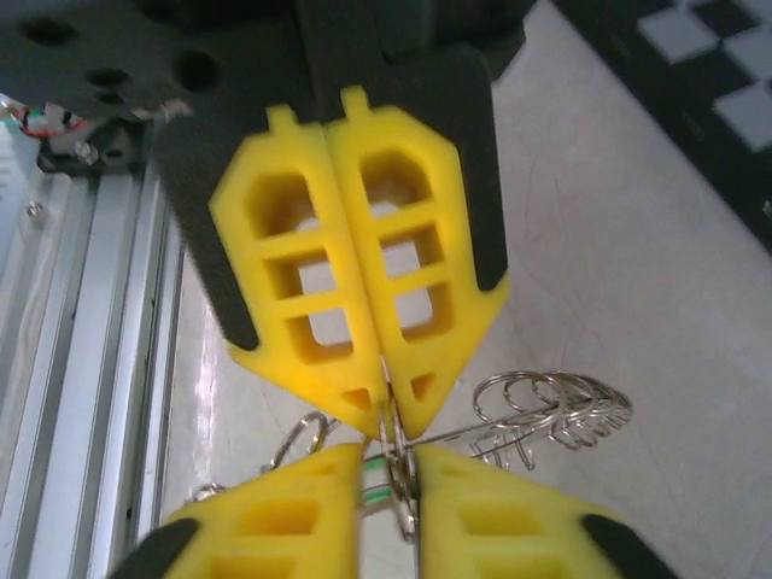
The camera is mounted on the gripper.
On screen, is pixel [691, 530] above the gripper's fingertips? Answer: no
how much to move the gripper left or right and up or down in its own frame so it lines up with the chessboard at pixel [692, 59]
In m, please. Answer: right by 0.204 meters, up by 0.073 meters
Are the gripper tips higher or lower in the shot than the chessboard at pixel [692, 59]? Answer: lower
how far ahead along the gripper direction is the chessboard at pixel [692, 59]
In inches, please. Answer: about 11.0 inches
